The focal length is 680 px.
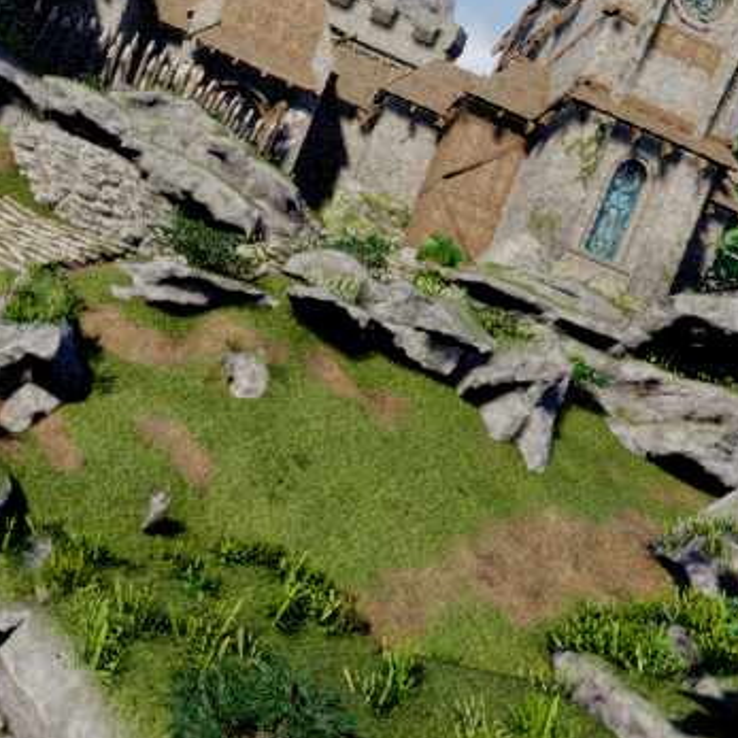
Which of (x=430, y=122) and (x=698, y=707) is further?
(x=430, y=122)

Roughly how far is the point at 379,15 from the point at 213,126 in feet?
90.6

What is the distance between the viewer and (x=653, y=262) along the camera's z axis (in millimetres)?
26559

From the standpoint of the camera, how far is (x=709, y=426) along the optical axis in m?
20.6

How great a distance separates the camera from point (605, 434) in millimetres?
20618

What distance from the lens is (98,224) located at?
20.3 metres

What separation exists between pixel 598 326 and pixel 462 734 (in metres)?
17.1

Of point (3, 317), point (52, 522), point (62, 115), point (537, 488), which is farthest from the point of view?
point (62, 115)

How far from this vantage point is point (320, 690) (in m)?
8.42

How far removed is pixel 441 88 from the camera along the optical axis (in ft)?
103

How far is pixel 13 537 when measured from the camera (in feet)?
31.4

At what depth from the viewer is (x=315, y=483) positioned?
13483 mm

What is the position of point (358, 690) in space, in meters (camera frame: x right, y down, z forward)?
(-0.19, 4.30, 9.21)

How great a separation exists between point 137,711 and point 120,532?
413 cm

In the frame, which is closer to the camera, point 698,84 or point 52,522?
point 52,522

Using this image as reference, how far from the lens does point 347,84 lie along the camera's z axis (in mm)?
33301

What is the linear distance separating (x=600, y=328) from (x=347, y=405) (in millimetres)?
11607

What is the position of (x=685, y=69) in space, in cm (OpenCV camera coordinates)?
(1150, -1109, 2664)

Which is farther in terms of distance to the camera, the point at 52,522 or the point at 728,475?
the point at 728,475

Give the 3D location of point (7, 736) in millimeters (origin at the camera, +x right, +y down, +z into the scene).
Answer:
(-4432, 4497, 7878)

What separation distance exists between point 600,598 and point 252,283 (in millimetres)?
10434

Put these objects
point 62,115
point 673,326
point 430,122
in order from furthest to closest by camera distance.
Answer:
1. point 430,122
2. point 673,326
3. point 62,115

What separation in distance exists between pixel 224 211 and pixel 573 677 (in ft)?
52.6
